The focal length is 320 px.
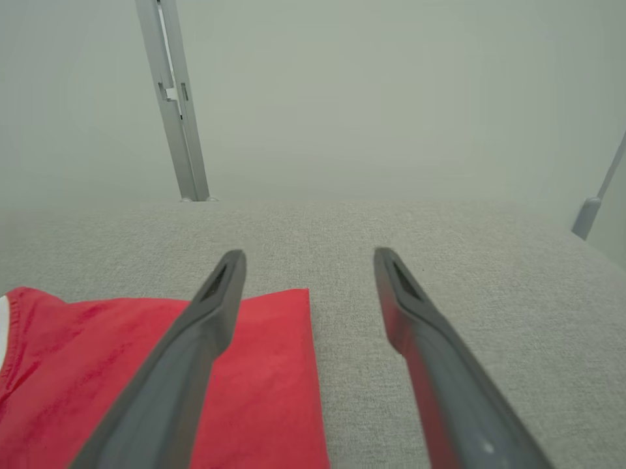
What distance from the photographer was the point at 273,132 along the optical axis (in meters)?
0.705

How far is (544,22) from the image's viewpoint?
0.598 meters

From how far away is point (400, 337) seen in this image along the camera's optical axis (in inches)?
3.35

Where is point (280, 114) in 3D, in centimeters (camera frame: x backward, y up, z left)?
(-68.6, 25.6, 7.0)

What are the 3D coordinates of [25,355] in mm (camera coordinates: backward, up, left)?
(-189, -77, 182)

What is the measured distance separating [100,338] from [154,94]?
62.3 cm

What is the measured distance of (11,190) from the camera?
77.1cm

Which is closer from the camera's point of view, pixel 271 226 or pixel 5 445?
pixel 5 445

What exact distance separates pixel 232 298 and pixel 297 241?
10.47 inches

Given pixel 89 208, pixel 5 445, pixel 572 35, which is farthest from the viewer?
pixel 572 35

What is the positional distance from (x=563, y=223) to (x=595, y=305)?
651 mm

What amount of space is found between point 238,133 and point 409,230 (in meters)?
0.477

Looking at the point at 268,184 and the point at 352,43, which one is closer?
the point at 352,43

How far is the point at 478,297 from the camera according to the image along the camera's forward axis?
29.1 cm

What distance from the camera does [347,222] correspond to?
1.317 feet

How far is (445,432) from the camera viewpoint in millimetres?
60

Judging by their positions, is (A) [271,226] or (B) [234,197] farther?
(B) [234,197]

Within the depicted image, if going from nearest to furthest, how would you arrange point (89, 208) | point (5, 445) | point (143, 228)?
point (5, 445) < point (143, 228) < point (89, 208)

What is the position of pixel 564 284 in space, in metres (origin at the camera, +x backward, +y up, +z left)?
(-0.311, -0.048, -0.239)

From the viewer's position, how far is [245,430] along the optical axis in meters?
0.162

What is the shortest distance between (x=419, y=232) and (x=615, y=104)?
640 millimetres

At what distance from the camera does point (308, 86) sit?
0.658m

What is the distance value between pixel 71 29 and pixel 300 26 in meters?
0.457
